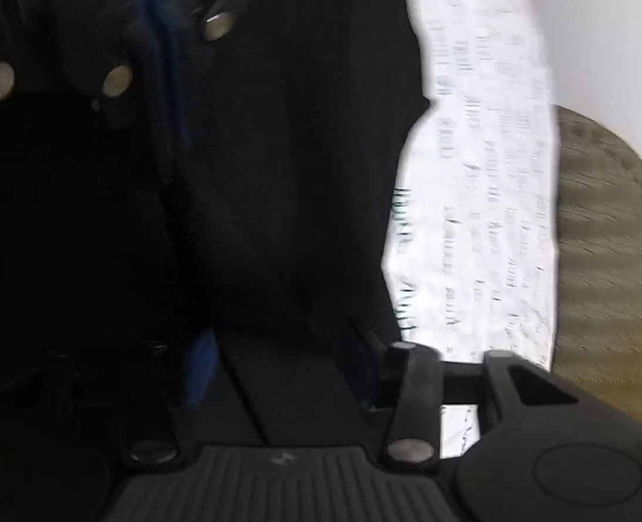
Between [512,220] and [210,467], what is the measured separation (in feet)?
1.70

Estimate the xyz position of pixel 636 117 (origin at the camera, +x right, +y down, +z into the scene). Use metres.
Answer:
(0.783, -0.327, 0.825)

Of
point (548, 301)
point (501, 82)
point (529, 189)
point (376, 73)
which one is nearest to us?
point (376, 73)

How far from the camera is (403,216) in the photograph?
0.29 metres

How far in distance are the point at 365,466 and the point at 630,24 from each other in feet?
4.08

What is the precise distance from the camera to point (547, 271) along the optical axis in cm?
64.7

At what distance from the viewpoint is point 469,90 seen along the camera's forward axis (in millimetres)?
395

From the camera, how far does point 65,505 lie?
0.141ft

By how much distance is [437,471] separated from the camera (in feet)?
0.19

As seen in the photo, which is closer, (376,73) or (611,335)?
(376,73)

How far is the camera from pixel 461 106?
0.38m

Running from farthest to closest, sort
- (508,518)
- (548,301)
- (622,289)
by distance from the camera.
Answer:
1. (622,289)
2. (548,301)
3. (508,518)

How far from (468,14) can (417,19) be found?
0.16 metres

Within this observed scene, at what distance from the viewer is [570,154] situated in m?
0.91

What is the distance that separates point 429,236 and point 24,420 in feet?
0.99

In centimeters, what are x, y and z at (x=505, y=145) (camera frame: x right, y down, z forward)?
(22.5, -13.5, 48.1)

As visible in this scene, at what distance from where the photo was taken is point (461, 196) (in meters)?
0.37

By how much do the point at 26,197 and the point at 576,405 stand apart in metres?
0.16

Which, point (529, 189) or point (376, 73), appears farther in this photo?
point (529, 189)

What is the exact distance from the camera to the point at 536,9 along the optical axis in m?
0.94

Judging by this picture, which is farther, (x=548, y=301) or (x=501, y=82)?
(x=548, y=301)

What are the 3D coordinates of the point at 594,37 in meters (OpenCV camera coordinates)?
(0.722, -0.554, 0.859)

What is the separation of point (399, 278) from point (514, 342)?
1.048 feet
